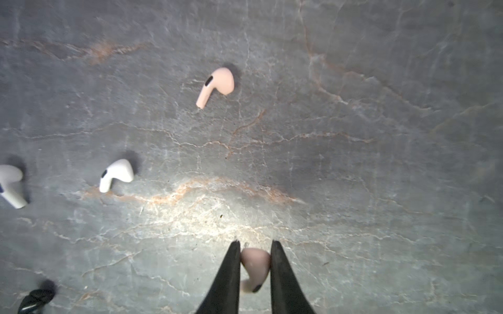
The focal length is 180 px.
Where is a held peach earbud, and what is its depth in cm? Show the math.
Position in the image: (255, 262)
Edge pixels: (255, 248), (255, 292)
Span in the image = 292 - 248 = 44 px
True span ≈ 2.2 cm
Depth = focal length * true span / span in the image = 180 * 2.2 / 44 = 9.0 cm
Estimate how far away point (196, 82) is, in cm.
13.2
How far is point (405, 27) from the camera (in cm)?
12.8
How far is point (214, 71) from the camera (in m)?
0.120
